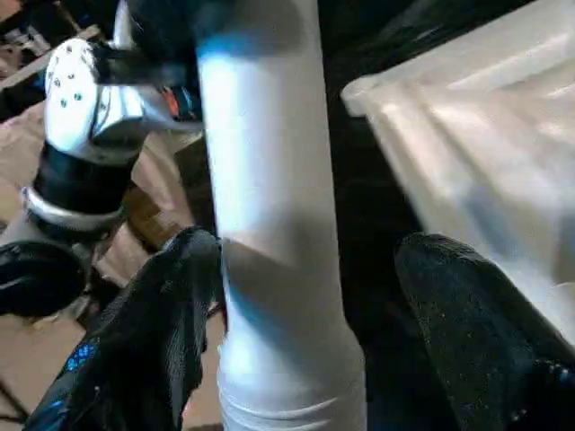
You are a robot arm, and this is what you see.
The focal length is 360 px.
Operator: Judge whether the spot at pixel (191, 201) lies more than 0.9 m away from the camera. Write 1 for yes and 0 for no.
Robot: 0
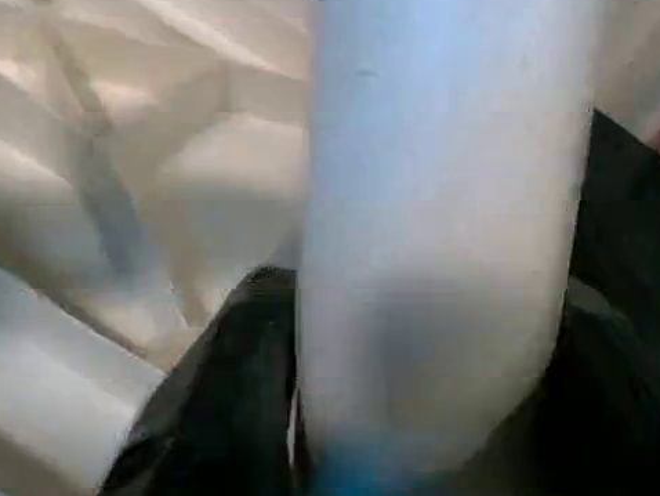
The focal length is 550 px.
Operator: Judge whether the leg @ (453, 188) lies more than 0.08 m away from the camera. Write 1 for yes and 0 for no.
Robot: 0
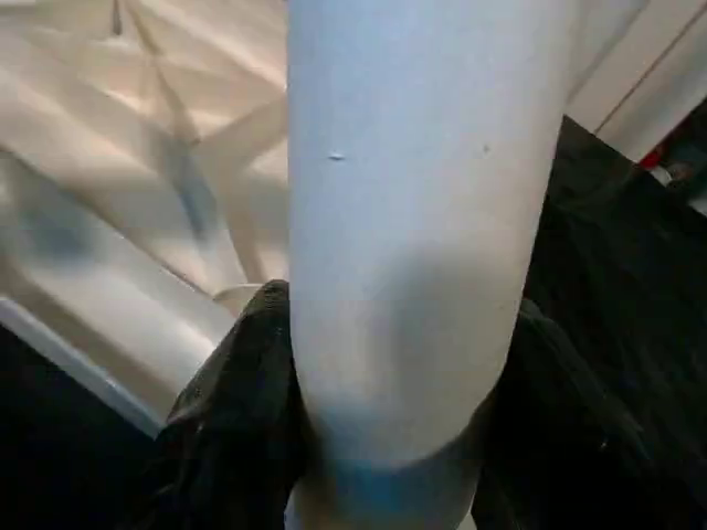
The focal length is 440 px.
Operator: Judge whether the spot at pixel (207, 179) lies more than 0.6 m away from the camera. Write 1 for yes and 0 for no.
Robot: 0
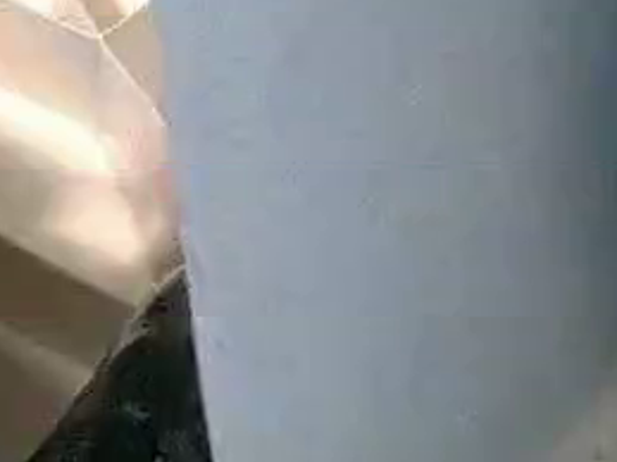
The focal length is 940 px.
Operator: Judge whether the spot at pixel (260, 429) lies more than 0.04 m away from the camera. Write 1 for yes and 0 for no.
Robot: 1
